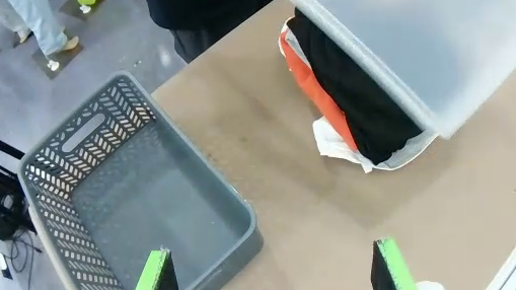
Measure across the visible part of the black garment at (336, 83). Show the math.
Real size ≈ 18.7 cm
Edges: (301, 46), (398, 149)
Apparent size = √((398 − 301)² + (149 − 46)²) = 141 px
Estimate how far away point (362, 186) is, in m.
0.496
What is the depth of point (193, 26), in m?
0.776
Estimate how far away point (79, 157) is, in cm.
52.0
